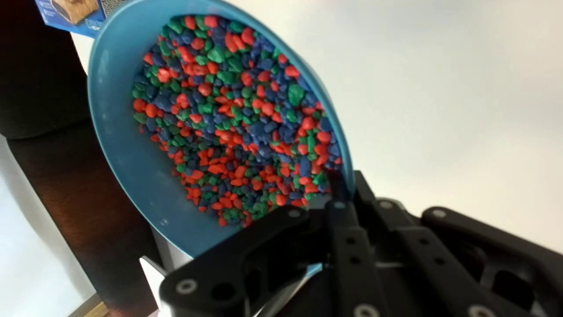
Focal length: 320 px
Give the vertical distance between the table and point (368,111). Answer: 0 millimeters
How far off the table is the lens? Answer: 261 millimeters
